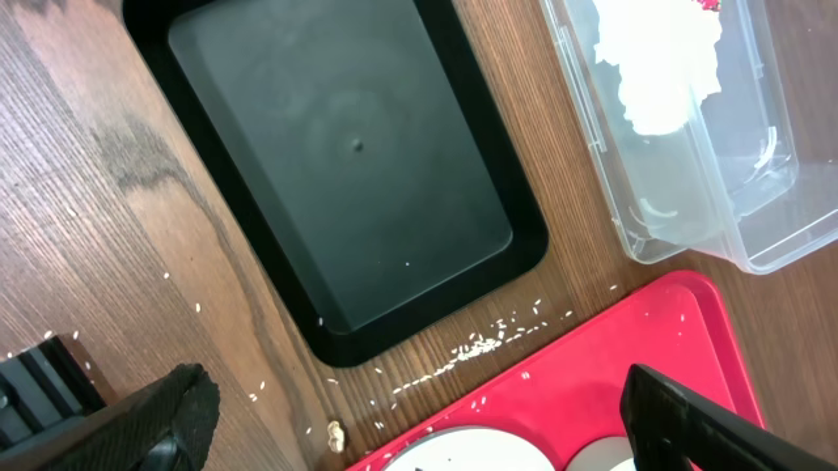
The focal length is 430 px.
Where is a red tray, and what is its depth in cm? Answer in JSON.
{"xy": [551, 399], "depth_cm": 37.3}
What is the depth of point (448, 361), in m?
0.350
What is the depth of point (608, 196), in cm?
36.0
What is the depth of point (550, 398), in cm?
37.3
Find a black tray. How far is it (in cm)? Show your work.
Location: (327, 90)
Edges: (223, 193), (473, 54)
Size in pixels = √((473 − 223)² + (193 − 54)²) = 286 px
Physical size ≈ 20.8 cm
Distance from the camera = focal length × physical size ÷ size in pixels = 430 × 20.8 ÷ 286 = 31.3 cm
